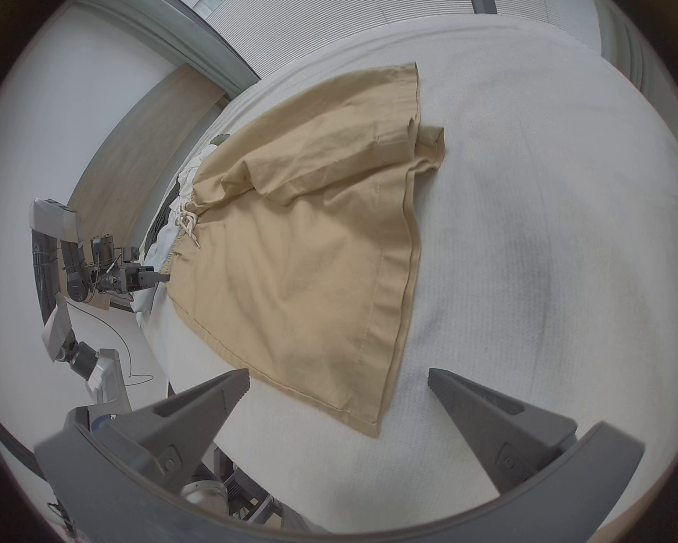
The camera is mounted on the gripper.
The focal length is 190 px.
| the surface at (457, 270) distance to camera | 0.100m |
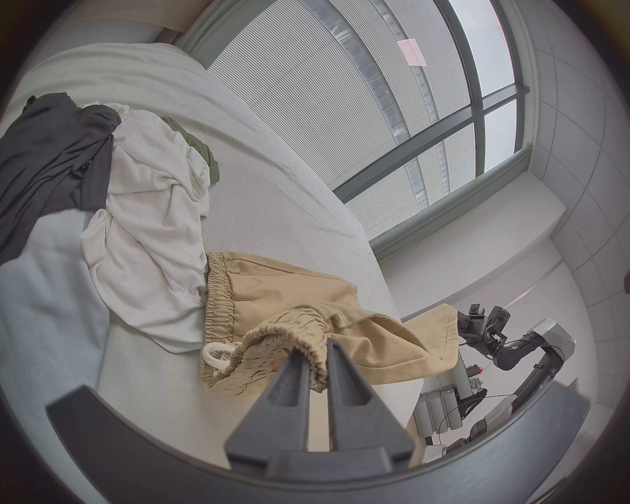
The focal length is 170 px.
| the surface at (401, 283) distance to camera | 1.903m |
